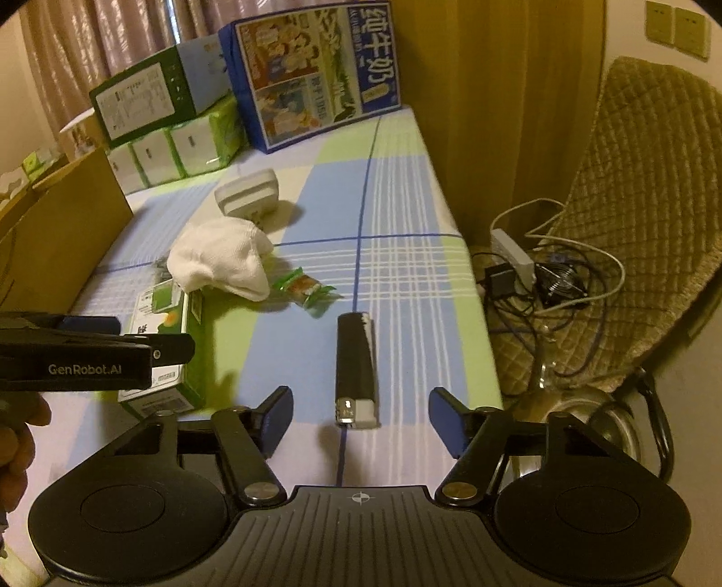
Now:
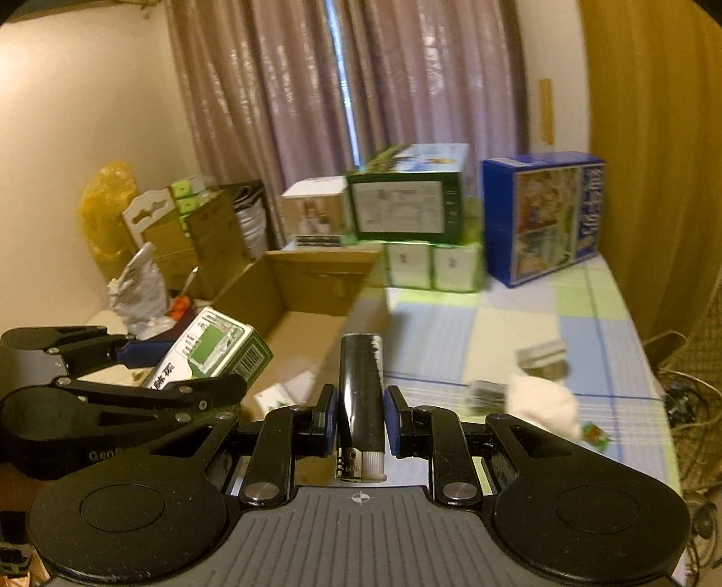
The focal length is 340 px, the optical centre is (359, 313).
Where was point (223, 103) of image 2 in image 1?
[68, 69]
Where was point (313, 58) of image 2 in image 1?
[143, 3]
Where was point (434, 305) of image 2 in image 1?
[178, 191]
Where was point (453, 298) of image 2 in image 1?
[201, 179]
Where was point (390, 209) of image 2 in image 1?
[127, 107]
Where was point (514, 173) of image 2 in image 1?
[236, 25]
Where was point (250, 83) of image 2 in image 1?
[88, 43]
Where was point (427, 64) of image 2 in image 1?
out of view
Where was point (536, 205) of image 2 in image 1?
[277, 54]
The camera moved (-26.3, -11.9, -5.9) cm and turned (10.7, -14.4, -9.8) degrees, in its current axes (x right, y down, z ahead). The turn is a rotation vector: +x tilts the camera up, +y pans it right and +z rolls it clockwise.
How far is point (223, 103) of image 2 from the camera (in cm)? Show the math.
In image 1: (68, 69)
Lens distortion: too large to triangulate
Depth ≈ 153.6 cm
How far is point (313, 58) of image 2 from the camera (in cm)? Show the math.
In image 1: (143, 3)
Lens distortion: too large to triangulate
Depth ≈ 125.3 cm
